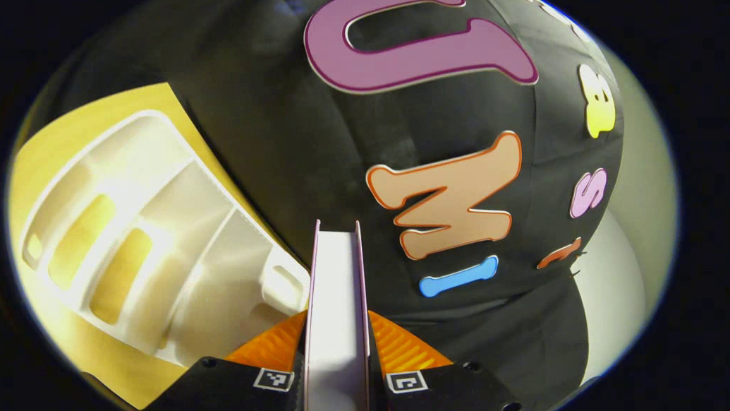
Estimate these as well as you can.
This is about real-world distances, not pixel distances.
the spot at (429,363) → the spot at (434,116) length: 0.339 m
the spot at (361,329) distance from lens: 0.101 m
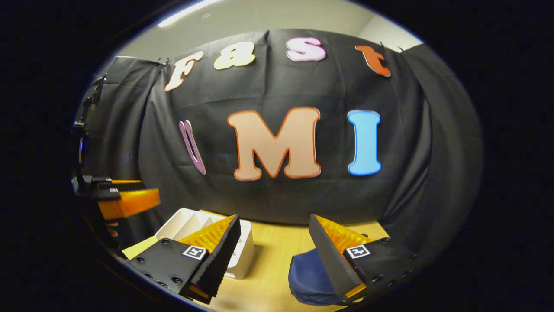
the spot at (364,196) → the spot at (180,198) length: 1.101 m
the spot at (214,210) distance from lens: 0.723 m
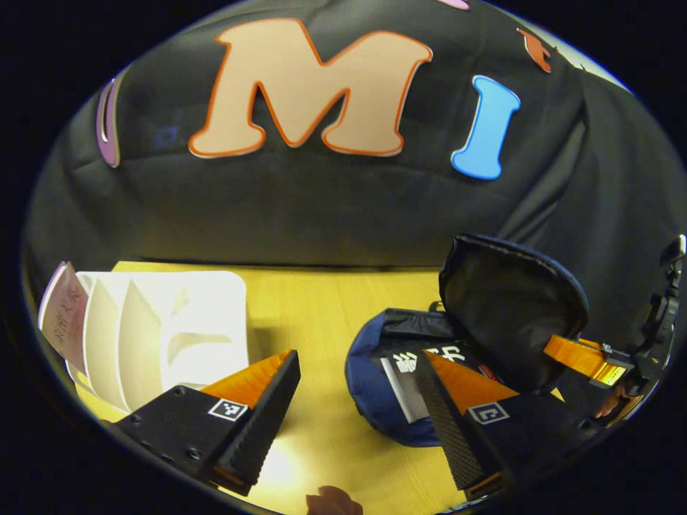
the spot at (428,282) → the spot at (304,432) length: 0.541 m
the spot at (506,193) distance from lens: 0.453 m
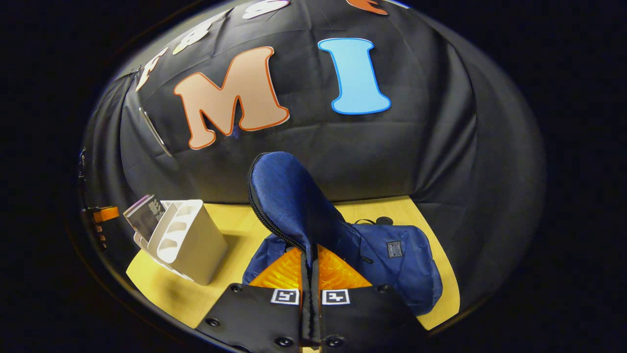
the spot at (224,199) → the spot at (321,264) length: 0.618 m
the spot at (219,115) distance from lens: 0.376 m
